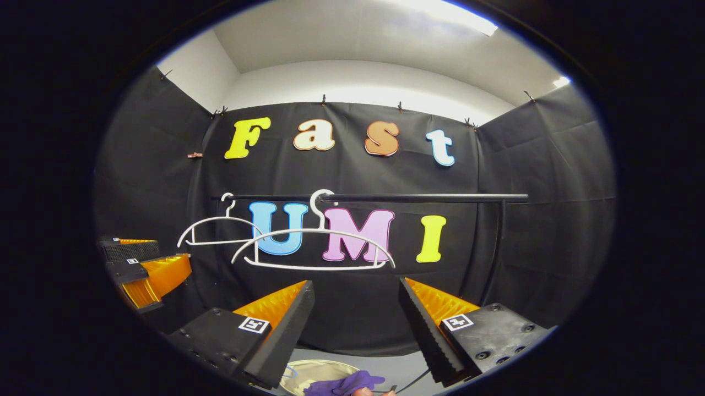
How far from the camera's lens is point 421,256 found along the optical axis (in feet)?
2.910

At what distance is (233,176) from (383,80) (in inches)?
56.69

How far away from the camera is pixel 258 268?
80.1cm

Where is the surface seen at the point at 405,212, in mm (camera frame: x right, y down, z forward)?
(270, 59, 897)

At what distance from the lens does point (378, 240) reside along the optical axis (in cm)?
85.1

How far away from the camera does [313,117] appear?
0.923m

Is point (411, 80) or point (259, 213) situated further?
point (411, 80)

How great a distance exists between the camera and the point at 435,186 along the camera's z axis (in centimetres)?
92.8

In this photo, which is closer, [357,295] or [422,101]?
[357,295]

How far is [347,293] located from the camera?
0.823 meters

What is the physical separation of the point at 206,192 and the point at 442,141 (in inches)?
58.84

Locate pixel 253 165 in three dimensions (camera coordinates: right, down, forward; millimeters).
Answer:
(-551, -230, 839)

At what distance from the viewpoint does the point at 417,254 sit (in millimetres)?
885

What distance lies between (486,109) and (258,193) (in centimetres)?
233.1

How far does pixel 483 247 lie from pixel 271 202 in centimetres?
126.8

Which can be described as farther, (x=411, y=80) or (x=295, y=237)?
(x=411, y=80)

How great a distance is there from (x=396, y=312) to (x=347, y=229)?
66.9 cm

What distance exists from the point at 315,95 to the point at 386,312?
5.536 feet

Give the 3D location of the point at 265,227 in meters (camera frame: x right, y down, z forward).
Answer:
(-0.440, 0.140, 0.795)

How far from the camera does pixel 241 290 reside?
756 millimetres

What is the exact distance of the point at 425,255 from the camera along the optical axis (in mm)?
890
